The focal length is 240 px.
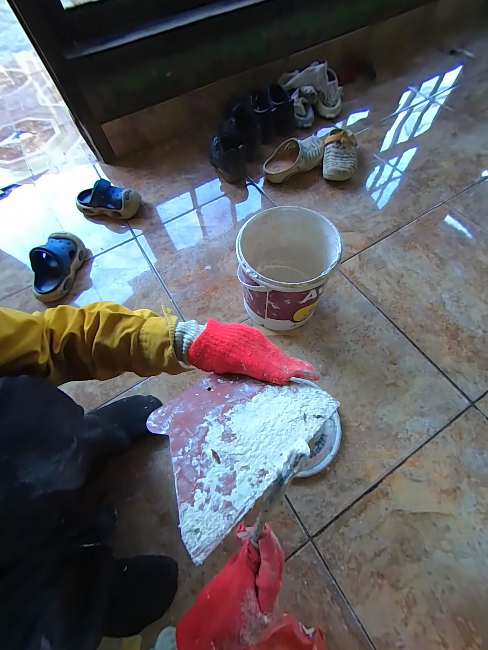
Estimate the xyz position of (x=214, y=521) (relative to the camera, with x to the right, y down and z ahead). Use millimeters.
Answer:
(-21, 143, 173)

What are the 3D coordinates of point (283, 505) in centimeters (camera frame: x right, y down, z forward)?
(7.0, 31.9, 42.3)

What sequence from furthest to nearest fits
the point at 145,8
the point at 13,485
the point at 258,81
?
the point at 258,81, the point at 145,8, the point at 13,485

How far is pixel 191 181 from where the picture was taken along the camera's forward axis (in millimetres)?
792

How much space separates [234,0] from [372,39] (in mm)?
607

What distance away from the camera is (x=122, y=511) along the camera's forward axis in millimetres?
428

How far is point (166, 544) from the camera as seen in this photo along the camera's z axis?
0.407m

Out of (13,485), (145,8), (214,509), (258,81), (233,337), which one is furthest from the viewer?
(258,81)

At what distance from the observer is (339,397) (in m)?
0.491

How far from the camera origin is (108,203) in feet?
2.273

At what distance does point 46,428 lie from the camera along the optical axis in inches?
6.73

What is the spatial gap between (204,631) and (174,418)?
0.221 metres

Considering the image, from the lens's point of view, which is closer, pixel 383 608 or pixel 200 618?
pixel 200 618

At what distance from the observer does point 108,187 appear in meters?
0.692

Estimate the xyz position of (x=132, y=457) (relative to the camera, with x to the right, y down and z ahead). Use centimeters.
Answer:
(-21.3, 25.5, 45.9)

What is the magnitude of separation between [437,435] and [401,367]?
0.446 feet

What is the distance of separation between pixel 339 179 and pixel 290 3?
2.054 ft

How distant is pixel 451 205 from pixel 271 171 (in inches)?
20.86

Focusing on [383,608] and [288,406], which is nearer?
[288,406]

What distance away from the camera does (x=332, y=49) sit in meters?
0.937

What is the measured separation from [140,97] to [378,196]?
2.634 ft

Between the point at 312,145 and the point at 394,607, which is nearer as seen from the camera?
the point at 394,607

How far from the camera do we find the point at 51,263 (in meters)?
0.643
